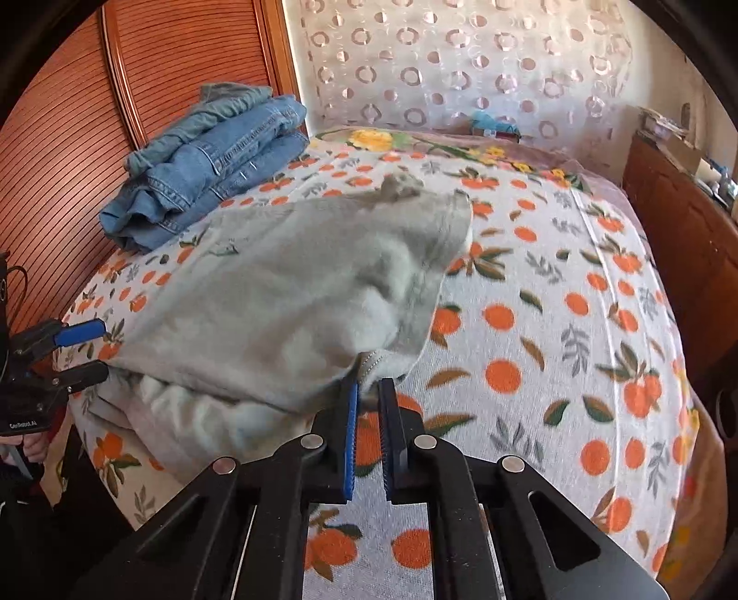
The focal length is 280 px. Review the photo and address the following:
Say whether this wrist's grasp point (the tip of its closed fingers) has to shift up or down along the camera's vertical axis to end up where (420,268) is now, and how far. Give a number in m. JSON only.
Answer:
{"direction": "up", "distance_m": 0.063}

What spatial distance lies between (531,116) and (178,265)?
200.8 cm

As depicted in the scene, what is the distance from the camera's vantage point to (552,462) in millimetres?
106

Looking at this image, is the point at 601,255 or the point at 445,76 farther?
the point at 445,76

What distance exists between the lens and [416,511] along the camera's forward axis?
10.4cm

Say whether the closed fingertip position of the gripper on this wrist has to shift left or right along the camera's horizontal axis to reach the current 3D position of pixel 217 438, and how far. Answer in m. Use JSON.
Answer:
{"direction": "left", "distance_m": 0.076}

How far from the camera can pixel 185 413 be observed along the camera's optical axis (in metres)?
0.124

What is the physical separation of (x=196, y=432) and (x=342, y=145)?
3.781 feet

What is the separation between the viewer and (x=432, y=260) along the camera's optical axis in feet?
0.536

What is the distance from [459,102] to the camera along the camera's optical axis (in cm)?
139.8

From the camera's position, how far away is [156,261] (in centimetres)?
26.0

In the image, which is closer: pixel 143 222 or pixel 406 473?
pixel 406 473

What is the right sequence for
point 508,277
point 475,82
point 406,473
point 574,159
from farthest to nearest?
1. point 475,82
2. point 574,159
3. point 508,277
4. point 406,473

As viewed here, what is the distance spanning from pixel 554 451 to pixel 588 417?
0.031 metres

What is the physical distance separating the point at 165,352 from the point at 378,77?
207.7cm

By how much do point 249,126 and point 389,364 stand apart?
0.316 m

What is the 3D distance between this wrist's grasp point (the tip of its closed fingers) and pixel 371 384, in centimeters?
0.4

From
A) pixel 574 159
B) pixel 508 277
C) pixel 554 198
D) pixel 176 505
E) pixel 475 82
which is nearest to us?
pixel 176 505

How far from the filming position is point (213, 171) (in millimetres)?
250

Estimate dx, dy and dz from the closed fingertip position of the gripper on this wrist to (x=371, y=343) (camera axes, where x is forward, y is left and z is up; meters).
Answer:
(0.011, -0.001, 0.022)

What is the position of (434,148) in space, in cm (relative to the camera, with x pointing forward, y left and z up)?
(97.5, -27.0, 66.3)

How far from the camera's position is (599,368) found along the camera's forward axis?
130 mm

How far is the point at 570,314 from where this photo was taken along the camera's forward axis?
15.7 centimetres

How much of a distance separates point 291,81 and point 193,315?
2.187 meters

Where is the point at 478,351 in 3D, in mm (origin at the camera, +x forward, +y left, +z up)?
(151, -63, -21)

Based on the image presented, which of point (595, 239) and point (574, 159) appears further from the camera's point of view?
point (574, 159)

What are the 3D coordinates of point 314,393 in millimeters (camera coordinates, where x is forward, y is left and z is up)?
(126, 24, -36)
